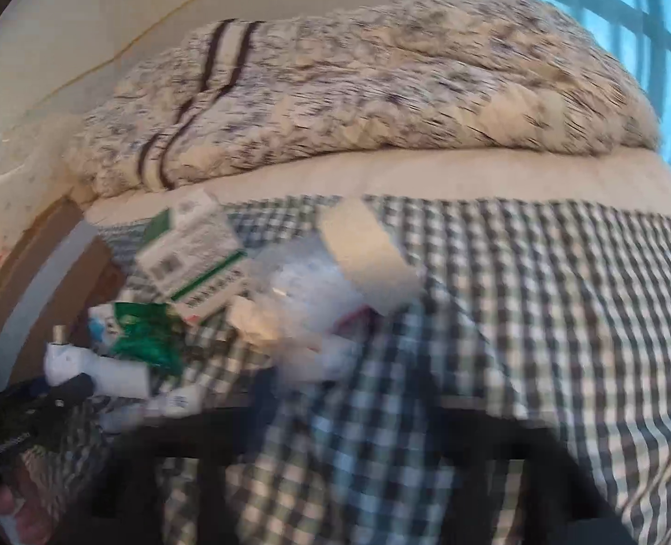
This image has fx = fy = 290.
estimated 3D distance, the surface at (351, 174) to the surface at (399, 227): 132 mm
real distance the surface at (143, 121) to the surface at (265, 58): 412 mm
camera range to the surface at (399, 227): 242 mm
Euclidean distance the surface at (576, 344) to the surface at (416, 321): 119 mm
